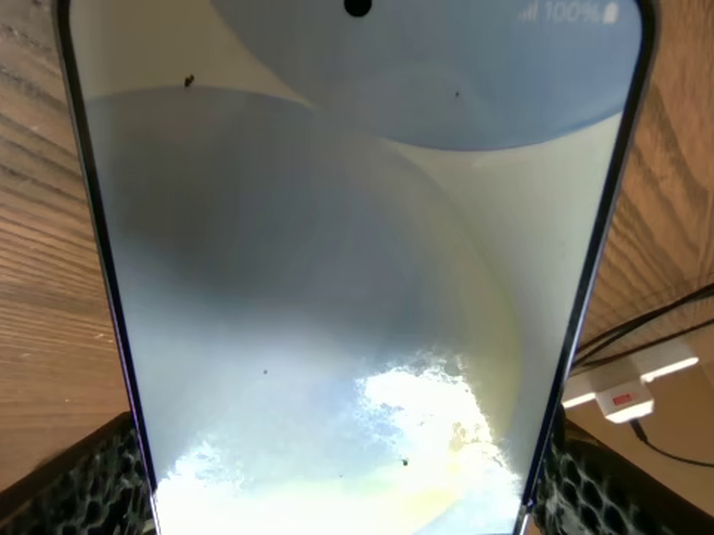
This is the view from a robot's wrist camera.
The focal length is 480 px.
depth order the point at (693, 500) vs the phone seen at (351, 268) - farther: The point at (693, 500).
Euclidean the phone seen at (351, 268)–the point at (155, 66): 0.04 metres.
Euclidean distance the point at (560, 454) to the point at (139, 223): 0.08 metres.
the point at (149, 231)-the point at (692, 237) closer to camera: The point at (149, 231).
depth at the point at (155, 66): 0.06 metres.
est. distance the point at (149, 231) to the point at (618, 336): 0.40 metres.
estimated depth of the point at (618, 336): 0.39 metres.
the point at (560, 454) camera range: 0.09 metres.
